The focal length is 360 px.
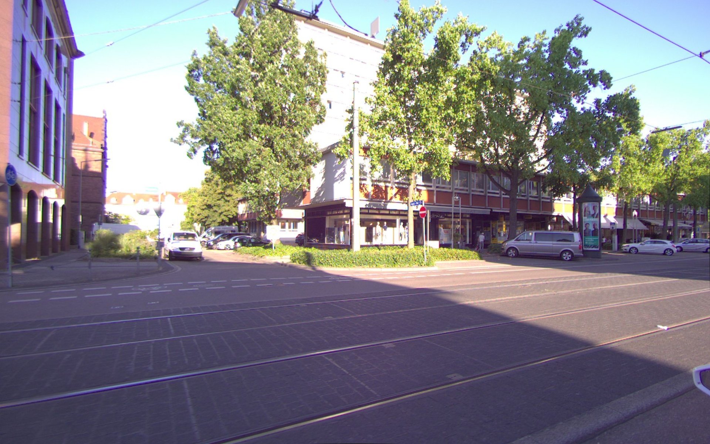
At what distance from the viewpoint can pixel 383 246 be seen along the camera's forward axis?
30.7 meters

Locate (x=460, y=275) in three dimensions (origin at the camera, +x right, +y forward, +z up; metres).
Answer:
(4.41, 15.66, -2.12)

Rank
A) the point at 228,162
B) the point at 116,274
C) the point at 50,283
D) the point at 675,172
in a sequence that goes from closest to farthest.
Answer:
the point at 50,283 → the point at 116,274 → the point at 228,162 → the point at 675,172

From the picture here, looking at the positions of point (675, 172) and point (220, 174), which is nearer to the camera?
point (220, 174)

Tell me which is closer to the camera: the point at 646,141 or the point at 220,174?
the point at 220,174

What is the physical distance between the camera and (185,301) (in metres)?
9.62

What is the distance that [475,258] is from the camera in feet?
76.9

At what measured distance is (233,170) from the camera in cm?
2892

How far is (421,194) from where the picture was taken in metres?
30.8

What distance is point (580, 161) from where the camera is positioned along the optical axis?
3204 cm

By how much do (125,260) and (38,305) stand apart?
12.6 meters

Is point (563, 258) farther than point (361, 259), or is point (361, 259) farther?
point (563, 258)

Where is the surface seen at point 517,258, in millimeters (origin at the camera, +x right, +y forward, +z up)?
(11275, 25664, -2283)

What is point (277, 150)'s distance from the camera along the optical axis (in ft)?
89.6

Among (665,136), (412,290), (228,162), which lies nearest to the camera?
(412,290)

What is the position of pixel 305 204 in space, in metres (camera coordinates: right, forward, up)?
(-4.62, 32.06, 1.69)

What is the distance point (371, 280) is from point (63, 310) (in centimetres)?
952

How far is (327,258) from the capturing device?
19028mm

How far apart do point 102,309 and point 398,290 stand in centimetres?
783

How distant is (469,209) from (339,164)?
14.2 meters

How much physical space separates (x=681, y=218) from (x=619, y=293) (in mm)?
67041

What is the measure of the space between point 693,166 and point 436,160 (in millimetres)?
40234

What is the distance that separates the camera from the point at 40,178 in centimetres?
2140
